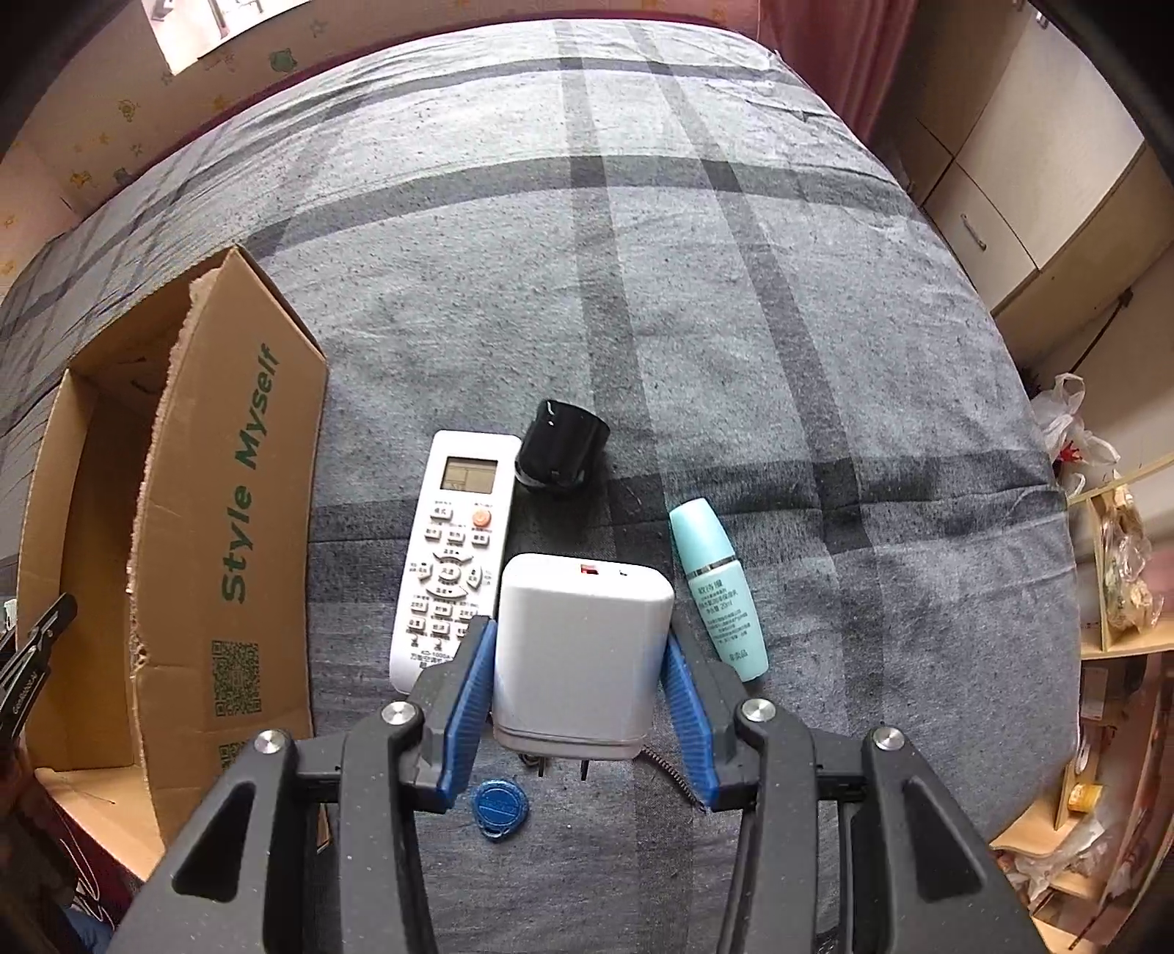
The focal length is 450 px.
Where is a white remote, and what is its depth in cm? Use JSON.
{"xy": [450, 555], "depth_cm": 20.3}
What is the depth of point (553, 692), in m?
0.098
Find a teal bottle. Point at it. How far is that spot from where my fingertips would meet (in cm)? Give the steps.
Where the fingertips would meet: at (583, 633), depth: about 12.9 cm
Teal bottle: at (719, 586), depth: about 19.2 cm
Ahead = object depth - fingertip depth = 19.2 - 12.9 = 6.3 cm
Right of the fingertips: about 6.1 cm
Down from the fingertips: about -0.2 cm
Distance = sqrt(ahead^2 + right^2 + down^2) = sqrt(6.3^2 + 6.1^2 + (-0.2)^2) = 8.8 cm
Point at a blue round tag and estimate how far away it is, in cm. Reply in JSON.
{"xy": [500, 806], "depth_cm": 17.9}
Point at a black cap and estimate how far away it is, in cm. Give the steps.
Location: (562, 444)
Edges: (543, 492), (578, 407)
Size in pixels = sqrt((578 - 543)^2 + (492 - 407)^2) = 92 px
Physical size: about 4.2 cm
Distance from the camera = focal length * physical size / size in pixels = 450 * 4.2 / 92 = 20.5 cm
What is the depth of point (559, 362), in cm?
24.5
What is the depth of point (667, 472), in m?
0.224
